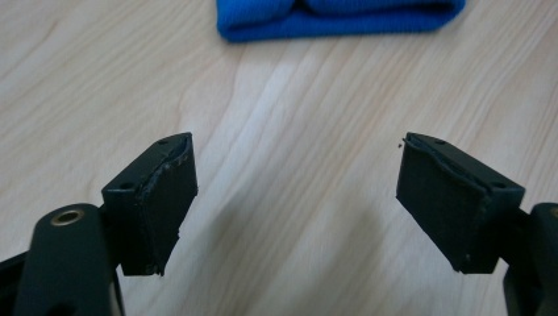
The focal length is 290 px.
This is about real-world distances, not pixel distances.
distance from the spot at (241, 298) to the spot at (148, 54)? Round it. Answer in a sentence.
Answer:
The segment joining the spot at (241, 298) and the spot at (148, 54) has a length of 13 centimetres.
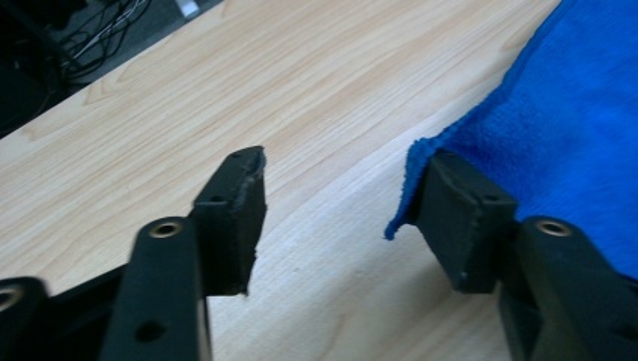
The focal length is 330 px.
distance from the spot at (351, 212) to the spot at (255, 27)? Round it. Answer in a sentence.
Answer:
The segment joining the spot at (351, 212) and the spot at (255, 27) has a length of 16 centimetres.
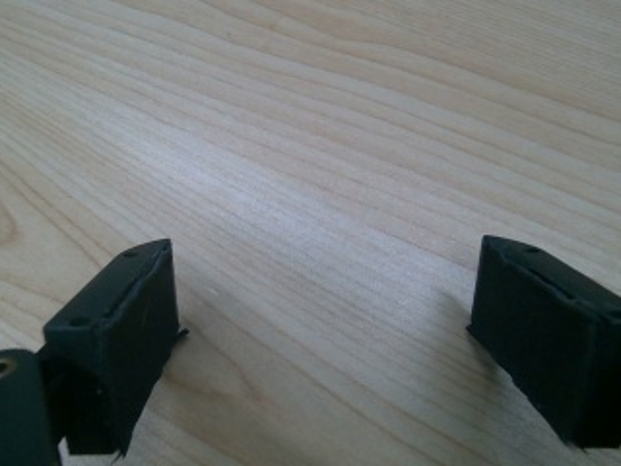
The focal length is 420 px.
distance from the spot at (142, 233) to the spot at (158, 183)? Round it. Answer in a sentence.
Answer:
The segment joining the spot at (142, 233) and the spot at (158, 183) has a length of 2 centimetres.
